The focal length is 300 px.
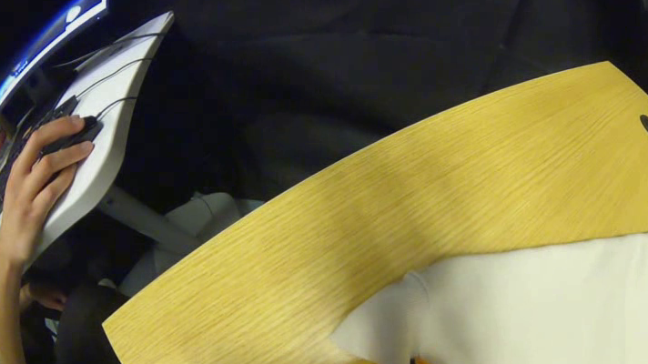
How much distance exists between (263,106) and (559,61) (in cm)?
69.8

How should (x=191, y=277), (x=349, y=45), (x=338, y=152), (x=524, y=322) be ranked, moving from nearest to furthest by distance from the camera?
1. (x=524, y=322)
2. (x=191, y=277)
3. (x=349, y=45)
4. (x=338, y=152)

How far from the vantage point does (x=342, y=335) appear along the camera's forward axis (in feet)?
0.437

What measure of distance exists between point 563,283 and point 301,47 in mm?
634

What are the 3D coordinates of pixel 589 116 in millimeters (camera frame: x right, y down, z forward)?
(266, -102, 210)

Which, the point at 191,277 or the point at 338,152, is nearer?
the point at 191,277

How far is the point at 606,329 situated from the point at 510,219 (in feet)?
0.386

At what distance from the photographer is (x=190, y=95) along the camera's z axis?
68.9 centimetres

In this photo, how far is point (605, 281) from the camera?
0.117 meters

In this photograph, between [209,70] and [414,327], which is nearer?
[414,327]

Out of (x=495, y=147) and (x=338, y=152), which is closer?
(x=495, y=147)

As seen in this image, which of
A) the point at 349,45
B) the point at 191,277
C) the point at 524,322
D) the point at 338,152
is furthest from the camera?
the point at 338,152

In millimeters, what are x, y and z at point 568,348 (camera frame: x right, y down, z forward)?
(143, 110, 100)

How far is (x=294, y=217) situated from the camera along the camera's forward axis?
7.06 inches

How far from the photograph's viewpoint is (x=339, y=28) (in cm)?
51.3

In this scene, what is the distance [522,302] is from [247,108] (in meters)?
0.788

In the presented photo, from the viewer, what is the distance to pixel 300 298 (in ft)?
0.493

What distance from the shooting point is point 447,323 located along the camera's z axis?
127 mm

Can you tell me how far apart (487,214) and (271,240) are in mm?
138

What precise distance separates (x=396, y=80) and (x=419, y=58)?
8.4 cm

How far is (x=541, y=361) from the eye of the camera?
0.330 ft

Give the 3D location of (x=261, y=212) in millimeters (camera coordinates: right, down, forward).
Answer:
(-41, 21, 185)

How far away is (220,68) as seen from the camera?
0.642 m
